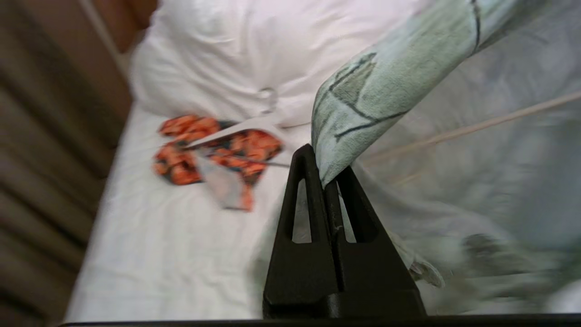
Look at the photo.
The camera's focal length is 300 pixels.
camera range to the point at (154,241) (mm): 760
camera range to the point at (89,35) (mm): 1566
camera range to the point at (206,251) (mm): 715
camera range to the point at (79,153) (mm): 1593
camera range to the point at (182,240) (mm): 749
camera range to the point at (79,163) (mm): 1577
